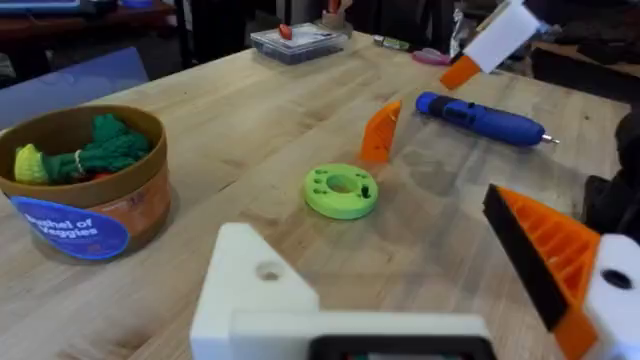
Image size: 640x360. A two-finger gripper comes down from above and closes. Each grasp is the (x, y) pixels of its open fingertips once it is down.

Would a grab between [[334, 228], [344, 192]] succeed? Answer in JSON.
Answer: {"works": true}

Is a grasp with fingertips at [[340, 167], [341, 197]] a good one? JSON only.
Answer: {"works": true}

